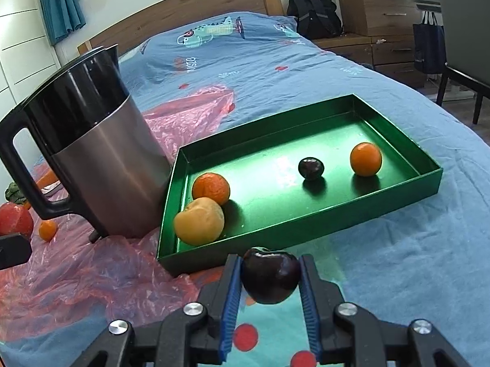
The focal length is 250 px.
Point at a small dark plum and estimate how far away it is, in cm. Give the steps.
Pixel: (310, 168)
Edge pixels: (303, 158), (319, 178)
Size in the image = sqrt((319 - 303)^2 + (178 - 158)^2) = 26 px
Actual size ≈ 2.9 cm
Depth = focal length * actual size / size in the image = 250 * 2.9 / 26 = 27.9 cm
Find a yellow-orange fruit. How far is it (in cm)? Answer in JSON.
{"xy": [199, 220], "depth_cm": 23.7}
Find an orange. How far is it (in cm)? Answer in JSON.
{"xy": [211, 188], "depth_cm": 27.4}
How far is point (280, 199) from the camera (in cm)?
28.5
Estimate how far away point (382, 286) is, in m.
0.179
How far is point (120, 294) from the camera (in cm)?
22.3
